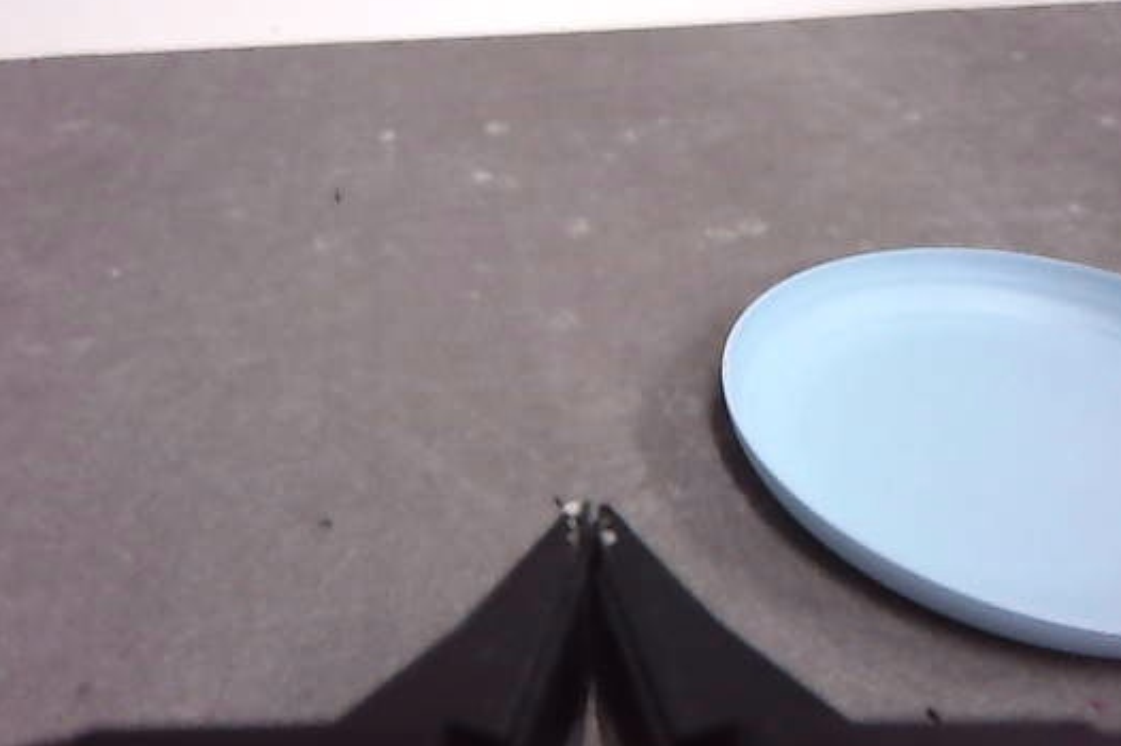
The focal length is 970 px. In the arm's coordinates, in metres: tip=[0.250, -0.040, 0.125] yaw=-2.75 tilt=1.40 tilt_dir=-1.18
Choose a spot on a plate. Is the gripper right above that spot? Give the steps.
Plate: pixel (1000, 440)
Spot straight below the gripper: below the image
Gap right in the image ≈ 0.144 m
Gap up in the image ≈ 0.173 m
Image right, in the arm's axes = (cos(yaw), sin(yaw)) = (cos(-2.75), sin(-2.75)) = (-0.924, -0.382)
Image up, in the arm's axes = (-sin(yaw), cos(yaw)) = (0.382, -0.924)
Move = gap right · image right + gap up · image up = 0.144 · (-0.924, -0.382) + 0.173 · (0.382, -0.924) = (-0.067, -0.215) m
New position = tip + move = (0.250, -0.040) + (-0.067, -0.215) = (0.183, -0.255) m
Distance to move = √((-0.067)² + (-0.215)²) = 0.225 m
Lined up (within 0.02 m)? 0.225 ≥ 0.02, so no
